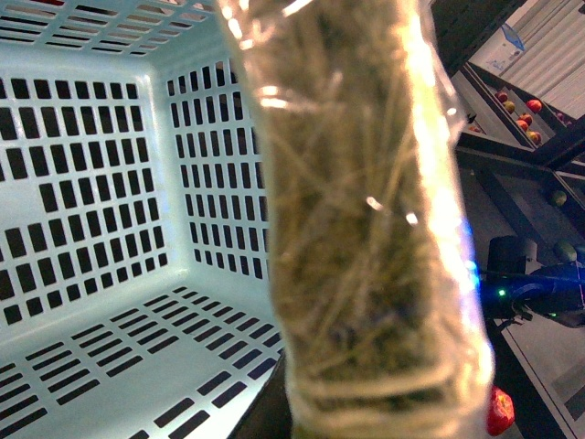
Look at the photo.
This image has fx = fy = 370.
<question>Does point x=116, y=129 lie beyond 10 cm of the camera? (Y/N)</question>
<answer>Y</answer>
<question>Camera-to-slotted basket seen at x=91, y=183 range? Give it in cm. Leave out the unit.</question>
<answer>27.9</answer>
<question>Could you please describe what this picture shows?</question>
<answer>The picture shows a pale slotted plastic basket on the left, a large blurred brown and tan object in the foreground, and grey surfaces with several small round objects and a dark mechanical device on the right.</answer>
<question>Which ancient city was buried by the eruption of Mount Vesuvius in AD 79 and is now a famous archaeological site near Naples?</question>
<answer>Pompeii</answer>
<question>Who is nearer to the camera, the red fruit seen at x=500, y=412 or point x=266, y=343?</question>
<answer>point x=266, y=343</answer>
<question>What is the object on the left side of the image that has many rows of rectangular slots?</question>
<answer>It is a plastic basket.</answer>
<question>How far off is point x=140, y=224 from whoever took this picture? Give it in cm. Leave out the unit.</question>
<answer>31.7</answer>
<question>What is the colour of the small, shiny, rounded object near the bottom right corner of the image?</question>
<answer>The object is red.</answer>
